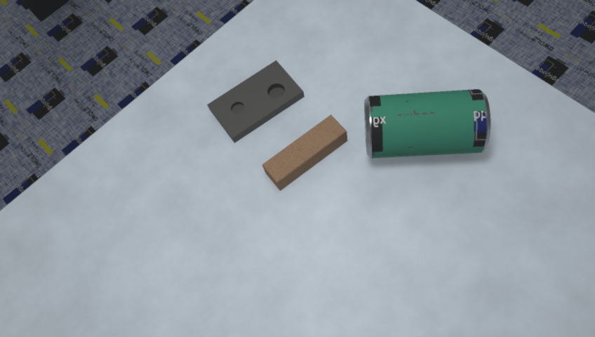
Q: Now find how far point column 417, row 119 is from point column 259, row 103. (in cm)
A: approx. 19.0 centimeters
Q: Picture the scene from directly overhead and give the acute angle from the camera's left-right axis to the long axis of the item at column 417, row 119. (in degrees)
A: approx. 0°
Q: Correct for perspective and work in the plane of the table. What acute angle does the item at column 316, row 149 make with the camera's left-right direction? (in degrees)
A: approx. 37°
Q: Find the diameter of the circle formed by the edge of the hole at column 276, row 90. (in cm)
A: approx. 2.1 centimeters
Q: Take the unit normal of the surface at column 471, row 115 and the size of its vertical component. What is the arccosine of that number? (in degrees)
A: approx. 19°
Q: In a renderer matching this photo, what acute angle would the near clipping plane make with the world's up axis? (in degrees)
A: approx. 64°
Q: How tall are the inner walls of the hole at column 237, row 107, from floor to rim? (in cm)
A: approx. 0.5 centimeters
